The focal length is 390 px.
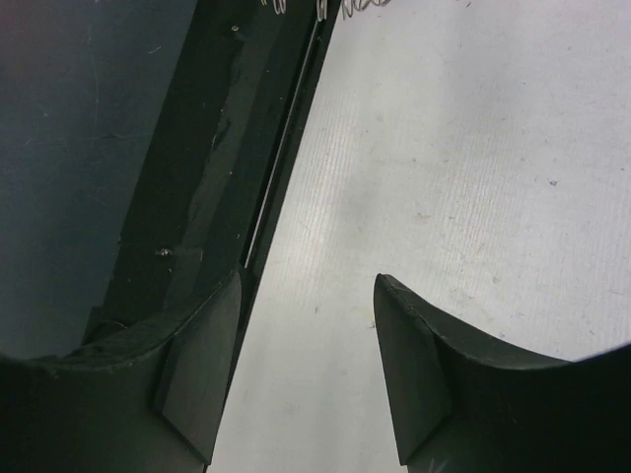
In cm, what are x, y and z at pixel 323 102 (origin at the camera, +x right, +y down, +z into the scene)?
(1.0, -12.7, 37.2)

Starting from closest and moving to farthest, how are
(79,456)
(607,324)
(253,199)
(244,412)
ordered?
(79,456), (607,324), (244,412), (253,199)

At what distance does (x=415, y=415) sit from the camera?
0.09 m

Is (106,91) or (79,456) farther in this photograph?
(106,91)

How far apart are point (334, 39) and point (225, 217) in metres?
0.21

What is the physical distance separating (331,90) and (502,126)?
0.518 feet

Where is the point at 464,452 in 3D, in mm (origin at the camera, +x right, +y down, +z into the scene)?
(27, 39, 69)

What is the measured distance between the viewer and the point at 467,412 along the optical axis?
0.06 m

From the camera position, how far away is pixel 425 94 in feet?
1.16

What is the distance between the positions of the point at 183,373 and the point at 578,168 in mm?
347

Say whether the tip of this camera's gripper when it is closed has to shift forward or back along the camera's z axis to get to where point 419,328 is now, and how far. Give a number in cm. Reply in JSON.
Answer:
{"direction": "back", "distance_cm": 5.8}

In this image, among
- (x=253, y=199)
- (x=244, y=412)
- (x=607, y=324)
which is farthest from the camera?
(x=253, y=199)

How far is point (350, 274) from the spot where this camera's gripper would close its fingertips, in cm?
19.2

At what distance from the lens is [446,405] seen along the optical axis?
0.237 ft

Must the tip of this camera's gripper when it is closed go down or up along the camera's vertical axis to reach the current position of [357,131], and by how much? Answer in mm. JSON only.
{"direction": "up", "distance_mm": 115}

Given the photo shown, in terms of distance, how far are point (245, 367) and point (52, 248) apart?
0.811ft

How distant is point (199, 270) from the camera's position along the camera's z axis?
367mm

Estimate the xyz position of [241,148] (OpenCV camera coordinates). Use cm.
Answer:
(-7.1, -8.5, 38.1)

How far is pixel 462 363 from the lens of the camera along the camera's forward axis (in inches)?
2.60

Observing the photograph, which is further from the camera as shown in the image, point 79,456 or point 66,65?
point 66,65

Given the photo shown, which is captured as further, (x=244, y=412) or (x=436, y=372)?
(x=244, y=412)

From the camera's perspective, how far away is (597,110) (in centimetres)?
32.0

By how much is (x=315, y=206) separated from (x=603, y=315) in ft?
0.80

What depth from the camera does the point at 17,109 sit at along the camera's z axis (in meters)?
0.45

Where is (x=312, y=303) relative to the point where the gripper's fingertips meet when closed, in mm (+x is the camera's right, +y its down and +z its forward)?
(2, 41, 191)

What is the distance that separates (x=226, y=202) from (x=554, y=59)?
0.32 m

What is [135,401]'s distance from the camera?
0.06 meters
